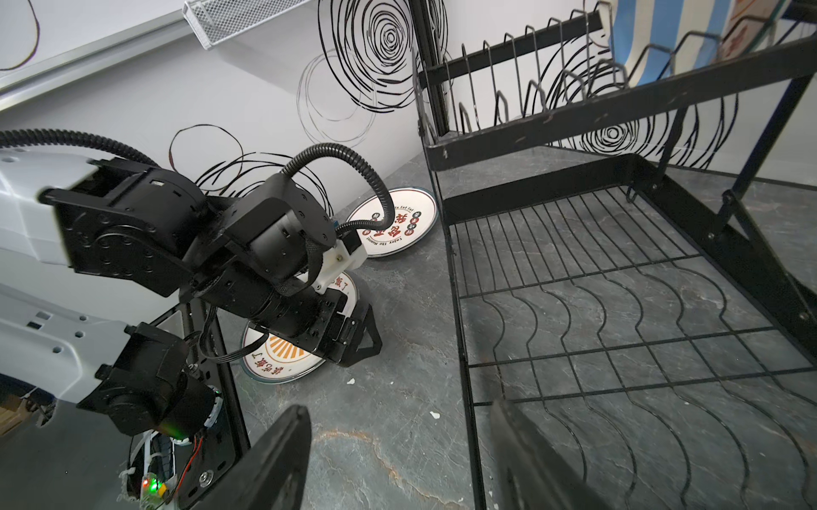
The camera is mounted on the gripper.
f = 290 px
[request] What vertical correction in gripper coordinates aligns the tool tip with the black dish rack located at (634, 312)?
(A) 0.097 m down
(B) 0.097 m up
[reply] (A) 0.097 m down
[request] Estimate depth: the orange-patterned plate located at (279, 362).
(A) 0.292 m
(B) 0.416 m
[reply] (B) 0.416 m
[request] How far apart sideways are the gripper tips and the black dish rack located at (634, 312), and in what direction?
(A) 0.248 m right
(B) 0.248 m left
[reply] (A) 0.248 m right
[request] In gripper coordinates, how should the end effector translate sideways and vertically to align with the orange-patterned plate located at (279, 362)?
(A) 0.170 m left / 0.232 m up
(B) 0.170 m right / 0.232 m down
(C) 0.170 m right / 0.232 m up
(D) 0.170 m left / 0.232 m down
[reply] (D) 0.170 m left / 0.232 m down
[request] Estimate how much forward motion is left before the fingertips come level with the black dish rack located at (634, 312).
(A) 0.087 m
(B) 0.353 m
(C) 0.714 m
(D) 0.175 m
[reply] (D) 0.175 m
